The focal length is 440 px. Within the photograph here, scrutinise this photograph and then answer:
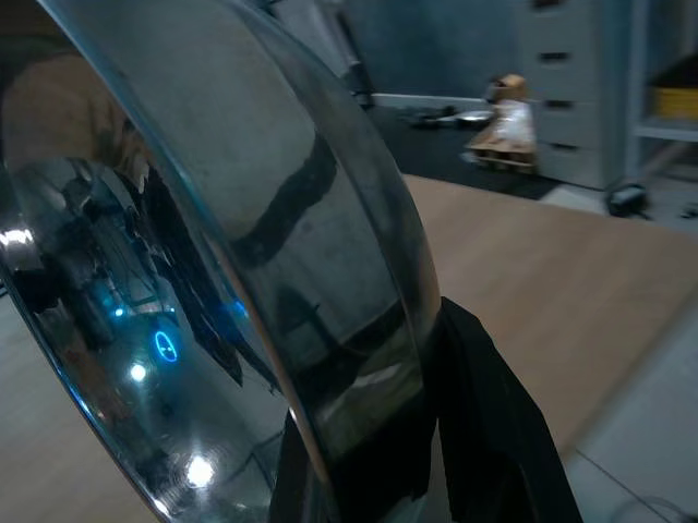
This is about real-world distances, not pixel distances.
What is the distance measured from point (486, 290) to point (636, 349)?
80 mm

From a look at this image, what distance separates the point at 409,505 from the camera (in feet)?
0.233

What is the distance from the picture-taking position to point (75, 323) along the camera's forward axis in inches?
7.43

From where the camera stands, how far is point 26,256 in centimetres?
18.0

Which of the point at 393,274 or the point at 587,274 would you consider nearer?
the point at 393,274

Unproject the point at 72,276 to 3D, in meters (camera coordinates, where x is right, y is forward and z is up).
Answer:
(-0.114, 0.185, -0.009)

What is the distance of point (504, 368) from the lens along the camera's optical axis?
0.073m

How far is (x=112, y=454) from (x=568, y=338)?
206 millimetres

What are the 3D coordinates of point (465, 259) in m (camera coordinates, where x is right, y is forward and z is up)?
(0.075, 0.285, -0.003)

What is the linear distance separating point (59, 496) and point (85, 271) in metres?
0.174

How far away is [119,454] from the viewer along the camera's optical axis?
18.1 cm

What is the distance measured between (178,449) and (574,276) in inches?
8.28

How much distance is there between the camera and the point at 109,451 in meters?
0.182

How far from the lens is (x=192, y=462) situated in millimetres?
179

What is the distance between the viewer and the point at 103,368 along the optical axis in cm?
19.0

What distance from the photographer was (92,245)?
0.180 metres

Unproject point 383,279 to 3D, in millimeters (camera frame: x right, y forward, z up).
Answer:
(5, 64, -3)

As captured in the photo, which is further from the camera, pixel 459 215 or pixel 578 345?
pixel 459 215

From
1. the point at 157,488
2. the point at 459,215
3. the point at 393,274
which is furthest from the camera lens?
the point at 459,215

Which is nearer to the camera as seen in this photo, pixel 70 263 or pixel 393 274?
pixel 393 274

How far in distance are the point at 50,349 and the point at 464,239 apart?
23.8cm

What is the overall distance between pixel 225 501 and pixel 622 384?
6.54 inches

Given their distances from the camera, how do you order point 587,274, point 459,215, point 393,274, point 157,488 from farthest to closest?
point 459,215, point 587,274, point 157,488, point 393,274
